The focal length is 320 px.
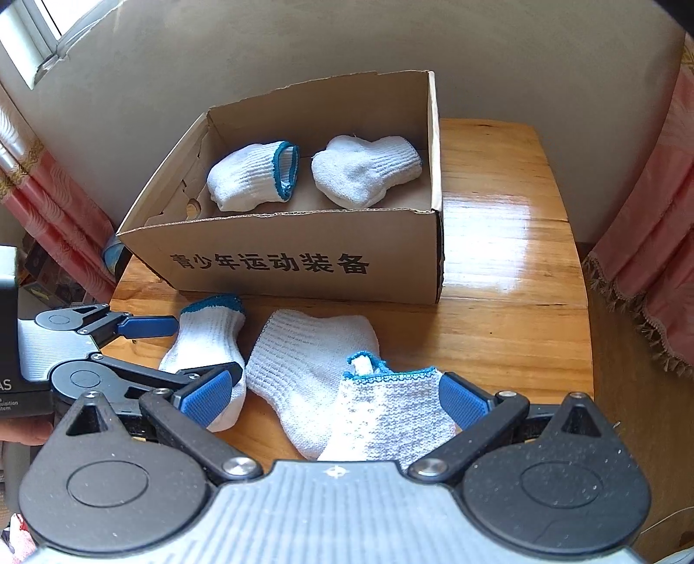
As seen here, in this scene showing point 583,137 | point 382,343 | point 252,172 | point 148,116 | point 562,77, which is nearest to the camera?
point 382,343

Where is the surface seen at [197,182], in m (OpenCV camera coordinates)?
(-0.179, -0.148, 0.365)

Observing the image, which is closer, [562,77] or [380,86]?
[380,86]

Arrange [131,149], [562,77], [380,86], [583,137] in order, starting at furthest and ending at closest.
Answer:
[131,149]
[583,137]
[562,77]
[380,86]

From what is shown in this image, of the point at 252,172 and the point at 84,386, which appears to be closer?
the point at 84,386

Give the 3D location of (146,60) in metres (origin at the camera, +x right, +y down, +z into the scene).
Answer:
(-0.412, -0.512, 0.456)

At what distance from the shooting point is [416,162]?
1.006 feet

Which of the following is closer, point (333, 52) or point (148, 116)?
point (333, 52)

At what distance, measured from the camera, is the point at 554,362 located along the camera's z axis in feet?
0.675

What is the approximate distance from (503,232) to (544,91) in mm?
416

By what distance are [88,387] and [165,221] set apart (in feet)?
0.806

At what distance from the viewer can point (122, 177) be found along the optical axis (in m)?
0.792

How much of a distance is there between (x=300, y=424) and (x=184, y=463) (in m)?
0.161

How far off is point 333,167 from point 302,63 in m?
0.351

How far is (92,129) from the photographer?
614 mm

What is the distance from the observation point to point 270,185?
1.101 ft

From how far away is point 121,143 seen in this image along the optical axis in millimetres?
671

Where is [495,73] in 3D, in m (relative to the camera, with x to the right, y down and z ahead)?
(0.280, -0.402, 0.419)

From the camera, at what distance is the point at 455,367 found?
0.748 feet

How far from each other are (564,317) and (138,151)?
0.978m

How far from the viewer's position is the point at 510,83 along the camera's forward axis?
42.7 cm

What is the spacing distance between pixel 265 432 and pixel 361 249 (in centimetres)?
16.1

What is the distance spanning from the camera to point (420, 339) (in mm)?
247
